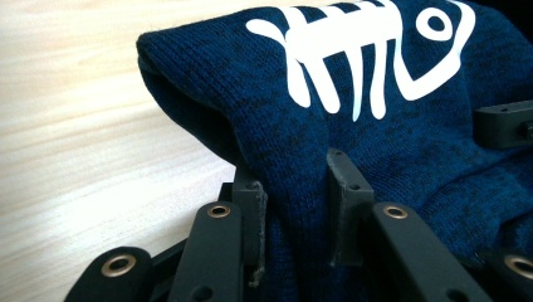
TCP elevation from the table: 3.6 in
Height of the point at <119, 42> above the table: 0.0 in
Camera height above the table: 7.3 in
